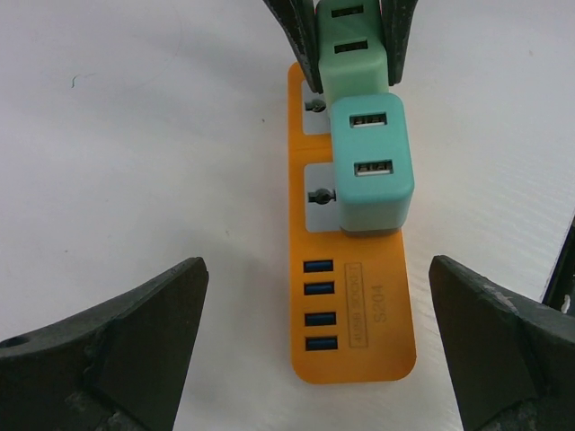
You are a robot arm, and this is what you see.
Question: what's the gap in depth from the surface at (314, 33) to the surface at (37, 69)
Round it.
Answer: Just about 0.15 metres.

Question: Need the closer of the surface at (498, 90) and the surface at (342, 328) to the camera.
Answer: The surface at (342, 328).

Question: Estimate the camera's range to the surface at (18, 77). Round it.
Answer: Roughly 0.28 metres from the viewpoint.

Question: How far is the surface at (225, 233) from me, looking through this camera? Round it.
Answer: The depth is 0.21 metres.

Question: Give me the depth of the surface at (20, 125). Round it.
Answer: Estimated at 0.26 metres.

